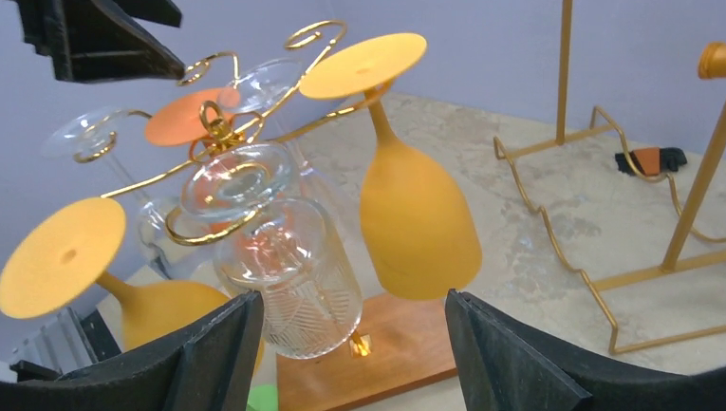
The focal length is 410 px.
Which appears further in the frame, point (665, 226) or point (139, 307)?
point (665, 226)

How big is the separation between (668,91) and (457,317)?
570 mm

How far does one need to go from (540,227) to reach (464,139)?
23.5 centimetres

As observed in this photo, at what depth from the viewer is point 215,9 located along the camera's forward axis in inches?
28.12

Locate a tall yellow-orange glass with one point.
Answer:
(415, 227)

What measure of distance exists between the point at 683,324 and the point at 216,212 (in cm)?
46.2

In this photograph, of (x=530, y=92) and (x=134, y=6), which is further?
(x=530, y=92)

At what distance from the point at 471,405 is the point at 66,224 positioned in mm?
241

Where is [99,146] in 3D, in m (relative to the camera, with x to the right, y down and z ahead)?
(-0.191, -0.042, 0.294)

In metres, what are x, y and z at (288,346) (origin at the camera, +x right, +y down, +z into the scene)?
(-0.044, 0.082, 0.238)

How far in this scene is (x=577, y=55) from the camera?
58.5cm

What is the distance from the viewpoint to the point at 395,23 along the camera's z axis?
783 mm

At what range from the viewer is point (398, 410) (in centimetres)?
43.3

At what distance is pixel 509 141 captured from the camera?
680 millimetres

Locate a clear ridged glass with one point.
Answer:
(291,275)

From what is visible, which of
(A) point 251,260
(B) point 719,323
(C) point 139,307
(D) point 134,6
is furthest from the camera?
(B) point 719,323

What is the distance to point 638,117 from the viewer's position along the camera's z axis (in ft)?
1.903

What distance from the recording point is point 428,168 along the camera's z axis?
0.289m

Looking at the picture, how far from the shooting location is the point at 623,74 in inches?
21.97
